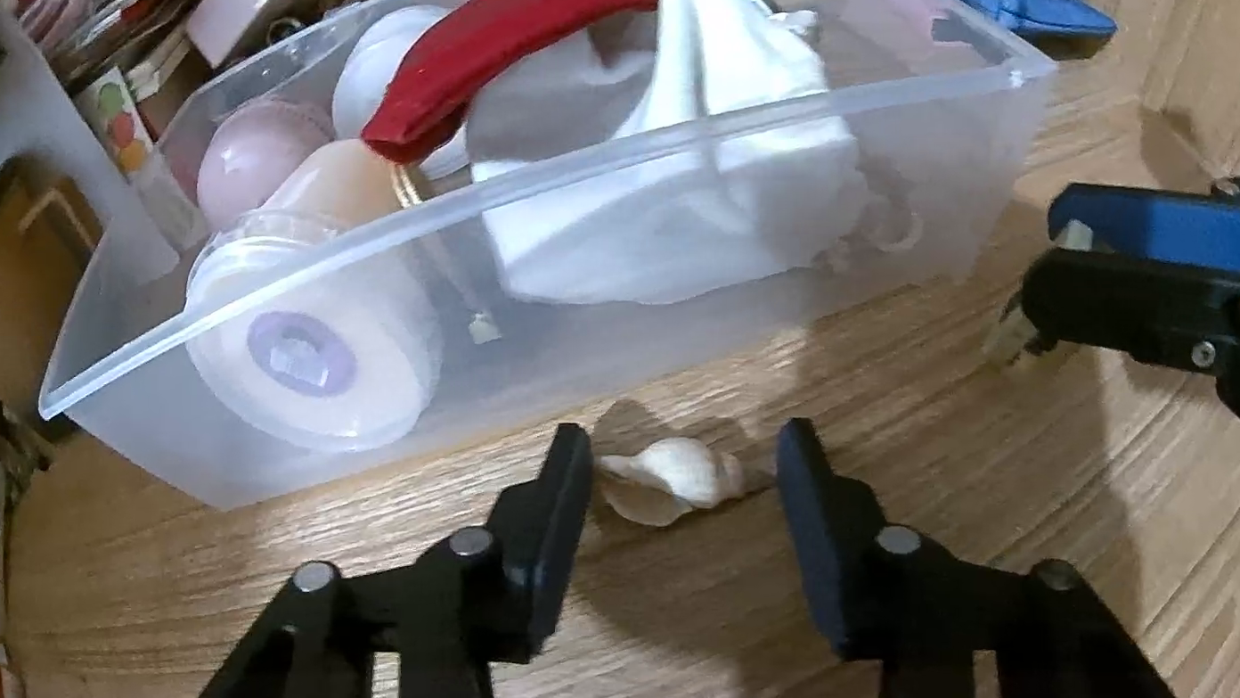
Prompt: Relative to the photo, should the small pale seashell be pushed down or up so it arrives at the white cloth pouch?
[1] down
[2] up
Response: 2

Prompt: Image-space vertical direction needed to move the red case at pixel 509,45 onto the white cloth pouch: up or down?
[1] down
[2] up
Response: 1

